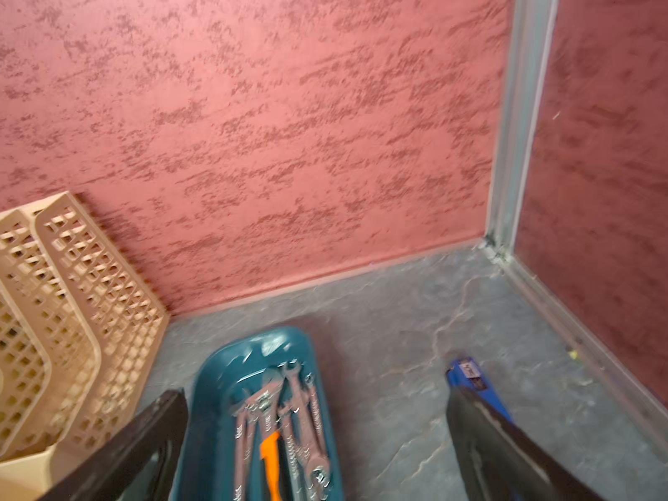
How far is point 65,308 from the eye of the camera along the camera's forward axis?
0.417 metres

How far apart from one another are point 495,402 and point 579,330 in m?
0.218

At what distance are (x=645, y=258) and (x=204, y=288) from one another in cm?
63.4

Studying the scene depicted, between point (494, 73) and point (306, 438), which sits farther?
point (494, 73)

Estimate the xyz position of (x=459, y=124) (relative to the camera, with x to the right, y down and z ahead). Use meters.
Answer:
(0.190, -0.179, 0.442)

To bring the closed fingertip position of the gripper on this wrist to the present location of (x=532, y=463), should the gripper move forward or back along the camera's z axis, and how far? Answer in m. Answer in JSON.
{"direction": "back", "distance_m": 0.028}

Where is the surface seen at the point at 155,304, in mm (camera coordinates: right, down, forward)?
(-345, 98, 520)

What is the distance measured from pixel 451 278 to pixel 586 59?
29.6 cm

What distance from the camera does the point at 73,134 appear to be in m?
0.365

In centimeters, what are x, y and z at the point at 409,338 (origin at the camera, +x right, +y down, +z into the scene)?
(10.7, 11.9, 41.8)

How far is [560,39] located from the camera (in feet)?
1.141

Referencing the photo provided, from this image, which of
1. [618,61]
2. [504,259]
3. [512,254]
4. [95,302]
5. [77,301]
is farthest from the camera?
[512,254]

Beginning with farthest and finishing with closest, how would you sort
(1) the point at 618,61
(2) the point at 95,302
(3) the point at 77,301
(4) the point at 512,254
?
(4) the point at 512,254
(2) the point at 95,302
(3) the point at 77,301
(1) the point at 618,61

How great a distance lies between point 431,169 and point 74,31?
1.679ft

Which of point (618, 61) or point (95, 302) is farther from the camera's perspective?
point (95, 302)

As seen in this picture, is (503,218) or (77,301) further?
(503,218)

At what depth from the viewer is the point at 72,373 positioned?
0.411 m

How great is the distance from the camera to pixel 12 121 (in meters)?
0.346

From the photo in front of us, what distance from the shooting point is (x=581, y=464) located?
28.5cm

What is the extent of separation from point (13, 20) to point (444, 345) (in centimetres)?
64.5

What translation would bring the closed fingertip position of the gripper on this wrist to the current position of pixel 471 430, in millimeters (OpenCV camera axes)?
(47, 0, -9)

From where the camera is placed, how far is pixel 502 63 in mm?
403

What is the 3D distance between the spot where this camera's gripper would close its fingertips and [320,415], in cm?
30.4

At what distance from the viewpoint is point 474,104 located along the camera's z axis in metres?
0.429

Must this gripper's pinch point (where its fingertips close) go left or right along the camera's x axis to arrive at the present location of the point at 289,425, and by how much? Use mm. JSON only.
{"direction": "left", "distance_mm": 52}

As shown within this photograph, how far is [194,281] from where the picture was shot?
0.534 meters

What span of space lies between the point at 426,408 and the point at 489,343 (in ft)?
0.397
